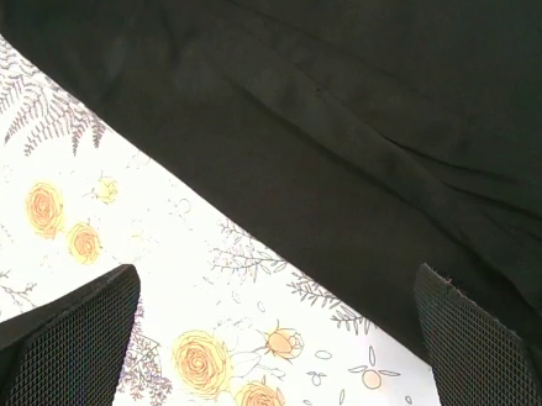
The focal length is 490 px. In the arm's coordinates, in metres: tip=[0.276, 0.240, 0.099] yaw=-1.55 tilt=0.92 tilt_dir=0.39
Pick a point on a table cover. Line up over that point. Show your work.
Table cover: at (264, 393)
Going straight down, the gripper lands at: (357, 247)
Offset right in the image: about -0.051 m
Offset up in the image: about -0.080 m
Image right, in the arm's axes = (cos(yaw), sin(yaw)) = (cos(-1.55), sin(-1.55)) = (0.021, -1.000)
Image up, in the arm's axes = (-sin(yaw), cos(yaw)) = (1.000, 0.021)
Move = offset right * image right + offset up * image up = -0.051 * (0.021, -1.000) + (-0.080) * (1.000, 0.021) = (-0.081, 0.049) m
Target = tip + move = (0.276, 0.240) + (-0.081, 0.049) = (0.195, 0.289) m
Distance to move = sqrt((-0.081)^2 + 0.049^2) = 0.095 m
Lined up before the move (within 0.02 m)? 0.095 >= 0.02, so no
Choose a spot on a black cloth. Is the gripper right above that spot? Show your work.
Black cloth: at (396, 90)
Going straight down, the gripper lands at: (357, 247)
Offset right in the image: about 0.018 m
Offset up in the image: about 0.070 m
Image right, in the arm's axes = (cos(yaw), sin(yaw)) = (cos(-1.55), sin(-1.55)) = (0.021, -1.000)
Image up, in the arm's axes = (-sin(yaw), cos(yaw)) = (1.000, 0.021)
Move = offset right * image right + offset up * image up = 0.018 * (0.021, -1.000) + 0.070 * (1.000, 0.021) = (0.070, -0.017) m
Target = tip + move = (0.276, 0.240) + (0.070, -0.017) = (0.346, 0.223) m
Distance to move = sqrt(0.070^2 + (-0.017)^2) = 0.072 m
Lined up (within 0.02 m)? 0.072 >= 0.02, so no
